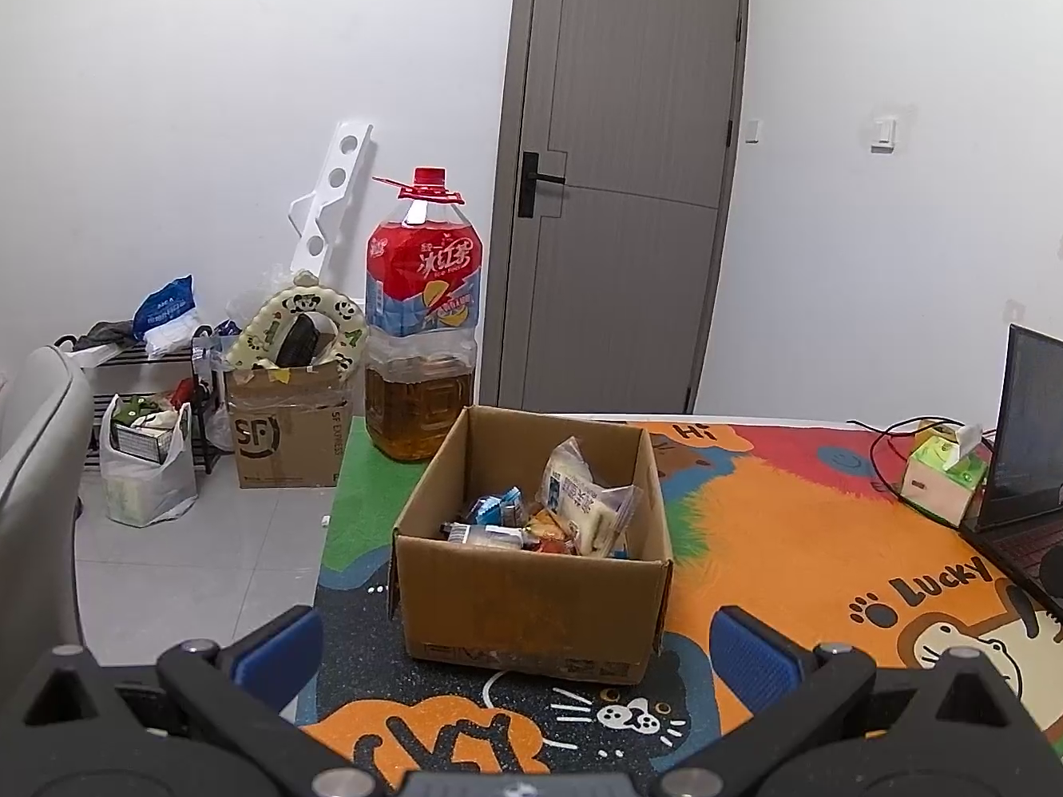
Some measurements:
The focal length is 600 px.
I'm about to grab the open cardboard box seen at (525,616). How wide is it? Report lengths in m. Maybe 0.159 m.
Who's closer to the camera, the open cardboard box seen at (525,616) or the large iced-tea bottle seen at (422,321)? Pretty sure it's the open cardboard box.
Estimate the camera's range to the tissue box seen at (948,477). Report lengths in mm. The tissue box seen at (948,477) sits about 573 mm away.
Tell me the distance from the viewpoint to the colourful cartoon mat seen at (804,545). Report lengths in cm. It's 53.3 cm away.
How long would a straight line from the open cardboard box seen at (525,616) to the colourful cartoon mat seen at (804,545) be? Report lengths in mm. Looks like 341 mm.
